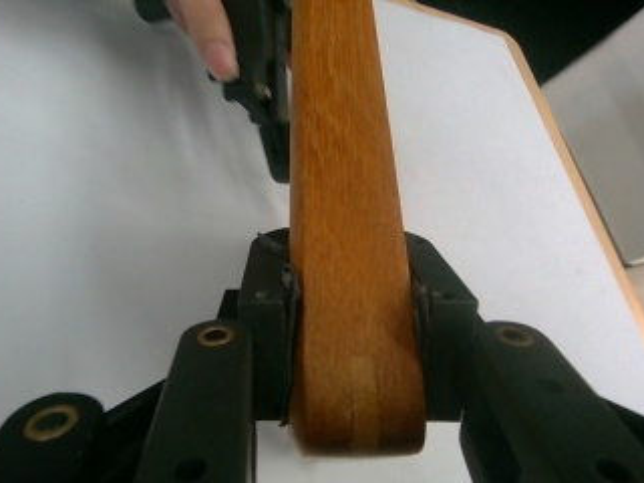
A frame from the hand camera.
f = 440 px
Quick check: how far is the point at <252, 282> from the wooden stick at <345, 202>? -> 0.029 metres
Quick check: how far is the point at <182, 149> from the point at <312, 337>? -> 0.207 metres
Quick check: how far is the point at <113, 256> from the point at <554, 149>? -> 0.440 metres
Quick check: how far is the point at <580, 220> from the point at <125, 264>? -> 0.415 metres
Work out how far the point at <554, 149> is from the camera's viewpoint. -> 0.466 metres
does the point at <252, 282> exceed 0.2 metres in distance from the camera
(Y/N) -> N
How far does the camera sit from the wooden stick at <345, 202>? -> 0.100 metres
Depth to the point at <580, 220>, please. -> 0.436 metres
